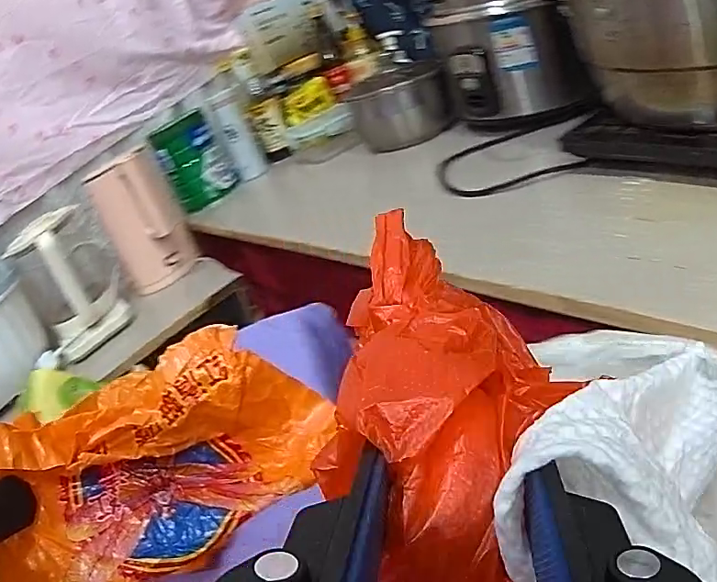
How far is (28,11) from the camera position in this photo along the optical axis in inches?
34.47

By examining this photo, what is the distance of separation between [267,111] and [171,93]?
229 millimetres

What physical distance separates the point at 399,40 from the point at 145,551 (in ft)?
4.02

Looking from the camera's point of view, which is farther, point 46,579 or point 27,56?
point 27,56

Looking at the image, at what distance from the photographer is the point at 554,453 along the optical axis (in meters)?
0.10

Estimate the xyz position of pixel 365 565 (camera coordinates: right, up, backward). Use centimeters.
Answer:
(0.0, -4.4, -8.4)

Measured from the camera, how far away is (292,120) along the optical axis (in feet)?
3.84

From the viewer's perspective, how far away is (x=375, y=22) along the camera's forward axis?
1.28 meters

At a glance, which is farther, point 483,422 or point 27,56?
point 27,56

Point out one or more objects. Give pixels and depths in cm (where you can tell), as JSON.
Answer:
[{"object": "knotted red bag", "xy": [443, 435], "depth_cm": 11.6}, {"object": "white paper towel", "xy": [647, 445]}]

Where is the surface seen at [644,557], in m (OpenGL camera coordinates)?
(0.040, -0.039, -0.069)

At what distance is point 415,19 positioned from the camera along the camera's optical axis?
1189 millimetres

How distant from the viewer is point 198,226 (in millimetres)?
1041

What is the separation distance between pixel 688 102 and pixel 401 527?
0.51m

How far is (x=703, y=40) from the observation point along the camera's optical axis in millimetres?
404

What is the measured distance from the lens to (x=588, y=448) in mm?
100

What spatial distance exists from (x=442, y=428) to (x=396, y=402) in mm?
12

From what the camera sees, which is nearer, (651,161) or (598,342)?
(598,342)
